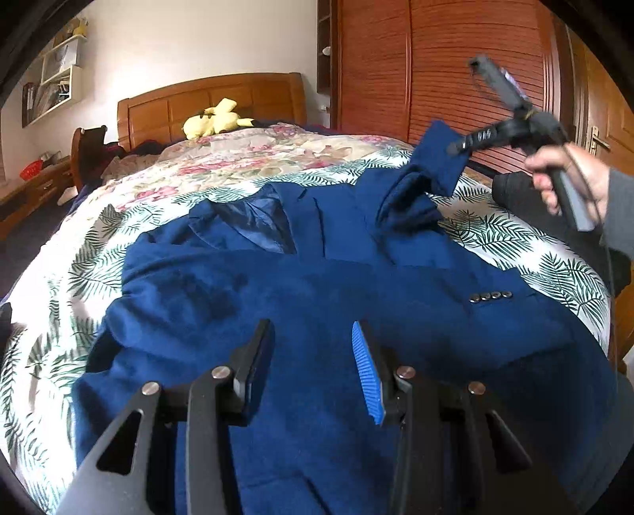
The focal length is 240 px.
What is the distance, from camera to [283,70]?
1.489 meters

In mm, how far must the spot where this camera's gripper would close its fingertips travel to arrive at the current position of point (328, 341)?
46

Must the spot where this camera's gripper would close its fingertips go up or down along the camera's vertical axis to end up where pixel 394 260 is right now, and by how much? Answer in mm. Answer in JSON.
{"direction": "up", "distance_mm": 39}

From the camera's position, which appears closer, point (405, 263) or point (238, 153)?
point (405, 263)

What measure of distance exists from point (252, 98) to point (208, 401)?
1.931 metres

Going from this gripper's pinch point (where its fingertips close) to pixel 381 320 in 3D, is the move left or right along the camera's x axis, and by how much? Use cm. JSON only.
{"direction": "right", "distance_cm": 5.5}

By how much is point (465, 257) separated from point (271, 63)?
2022 mm

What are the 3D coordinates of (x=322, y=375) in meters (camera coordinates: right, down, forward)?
(0.005, 0.072, 0.146)

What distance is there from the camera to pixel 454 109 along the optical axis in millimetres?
714

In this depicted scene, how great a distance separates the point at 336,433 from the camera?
11.2 centimetres

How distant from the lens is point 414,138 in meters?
0.974

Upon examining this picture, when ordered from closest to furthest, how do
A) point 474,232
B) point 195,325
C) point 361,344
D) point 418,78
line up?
1. point 361,344
2. point 195,325
3. point 474,232
4. point 418,78

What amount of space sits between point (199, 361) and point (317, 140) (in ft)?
3.471

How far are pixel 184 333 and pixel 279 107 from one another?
1883 mm

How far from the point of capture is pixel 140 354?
15.0 cm

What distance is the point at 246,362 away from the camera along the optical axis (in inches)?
3.14

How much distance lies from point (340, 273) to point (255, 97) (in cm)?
179.4

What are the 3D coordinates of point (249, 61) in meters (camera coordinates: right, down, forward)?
(-0.509, -1.559, 1.338)

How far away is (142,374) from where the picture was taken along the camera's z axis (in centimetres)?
13.6

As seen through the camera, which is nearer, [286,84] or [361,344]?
[361,344]

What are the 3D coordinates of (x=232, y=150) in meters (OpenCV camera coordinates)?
(-0.435, -0.595, 1.130)

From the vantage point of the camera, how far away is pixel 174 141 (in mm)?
1322

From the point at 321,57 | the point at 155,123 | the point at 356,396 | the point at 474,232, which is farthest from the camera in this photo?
the point at 321,57

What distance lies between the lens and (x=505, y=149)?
592mm

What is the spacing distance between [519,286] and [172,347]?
35.2 cm

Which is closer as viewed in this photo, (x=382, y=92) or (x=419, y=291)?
(x=419, y=291)

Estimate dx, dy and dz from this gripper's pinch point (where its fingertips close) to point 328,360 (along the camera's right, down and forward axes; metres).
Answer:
(0.009, 0.031, 0.025)
